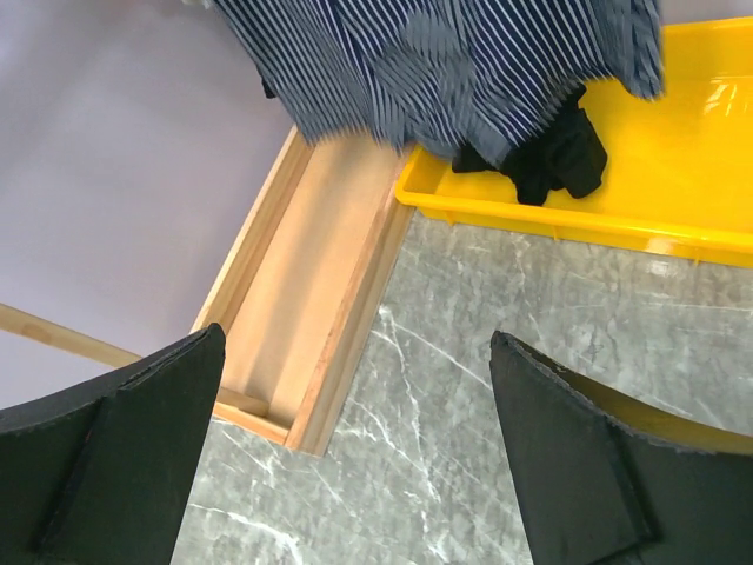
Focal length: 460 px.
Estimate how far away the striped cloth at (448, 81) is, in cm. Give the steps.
Actual span: about 31.9 cm
Endpoints: (266, 81), (661, 81)
Span in pixels = 661 - 266 = 395 px
Distance = focal length * actual span / span in pixels = 460 * 31.9 / 395 = 37.1 cm
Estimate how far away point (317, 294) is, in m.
0.604
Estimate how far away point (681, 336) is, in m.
0.392
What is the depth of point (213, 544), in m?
0.514
